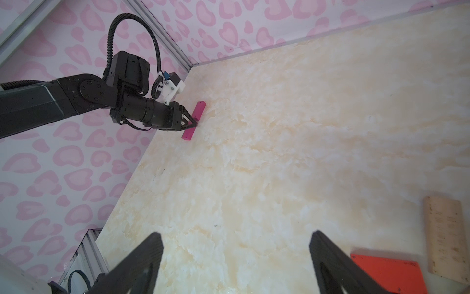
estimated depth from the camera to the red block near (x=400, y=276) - 17.8 centimetres
